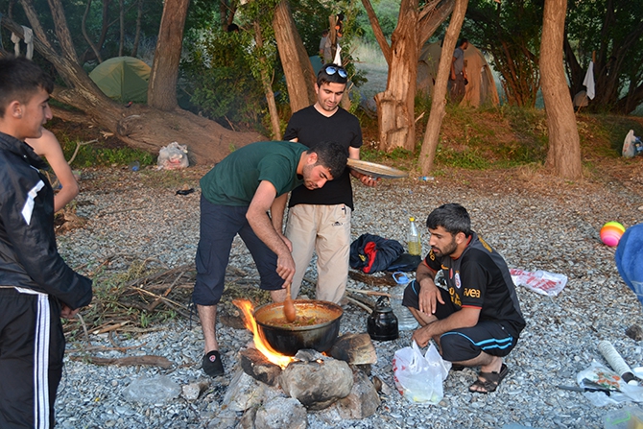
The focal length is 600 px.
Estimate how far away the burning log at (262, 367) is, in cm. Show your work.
Edges: (239, 351), (277, 381)
Physical size ≈ 28.5 cm
Size in the image = √((277 − 239)² + (381 − 351)²) = 48 px
Depth = focal length × physical size ÷ size in the image = 600 × 28.5 ÷ 48 = 356.2 cm
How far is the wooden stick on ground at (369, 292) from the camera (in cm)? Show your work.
Edges: (346, 290), (391, 295)
Physical size ≈ 40.3 cm
Size in the image = √((391 − 346)² + (295 − 290)²) = 45 px
Depth = focal length × physical size ÷ size in the image = 600 × 40.3 ÷ 45 = 537.3 cm
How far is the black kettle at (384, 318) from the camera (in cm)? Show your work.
Edges: (382, 295), (382, 341)
Physical size ≈ 33.7 cm
Size in the image = 341 − 295 = 46 px
Depth = focal length × physical size ÷ size in the image = 600 × 33.7 ÷ 46 = 439.6 cm
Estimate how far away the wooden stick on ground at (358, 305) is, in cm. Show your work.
Edges: (344, 296), (372, 312)
Physical size ≈ 26.8 cm
Size in the image = √((372 − 344)² + (312 − 296)²) = 32 px
Depth = focal length × physical size ÷ size in the image = 600 × 26.8 ÷ 32 = 502.5 cm
